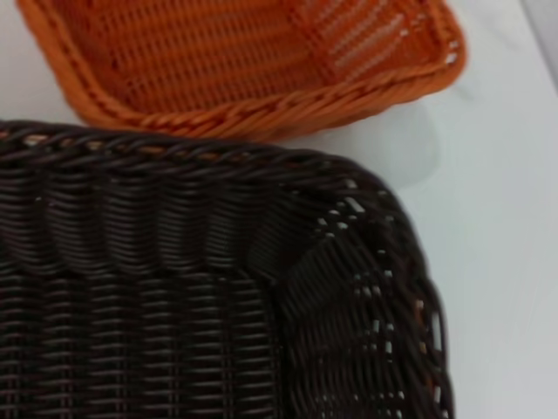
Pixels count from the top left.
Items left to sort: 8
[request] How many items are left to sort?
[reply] There are 8 items left to sort.
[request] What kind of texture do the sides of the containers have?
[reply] They have a woven, wicker-like texture.
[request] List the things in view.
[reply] Dark brown basket, orange basket, white surface
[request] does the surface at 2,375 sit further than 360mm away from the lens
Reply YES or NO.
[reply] NO
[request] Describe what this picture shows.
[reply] A dark brown woven basket and an orange woven basket sit next to each other on a white surface, seen from above.
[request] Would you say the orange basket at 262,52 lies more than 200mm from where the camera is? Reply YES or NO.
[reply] YES
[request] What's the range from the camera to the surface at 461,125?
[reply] 373mm
